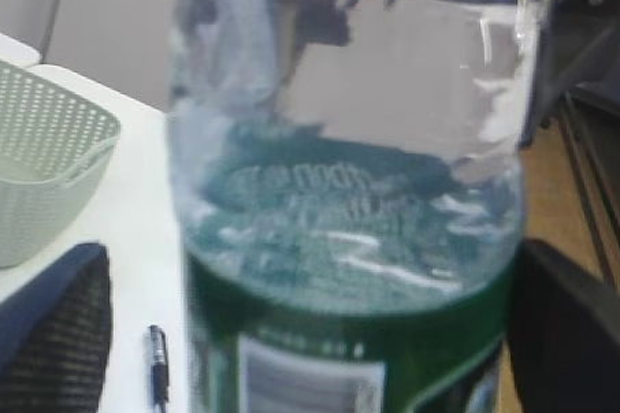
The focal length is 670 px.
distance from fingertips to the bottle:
5.3 cm
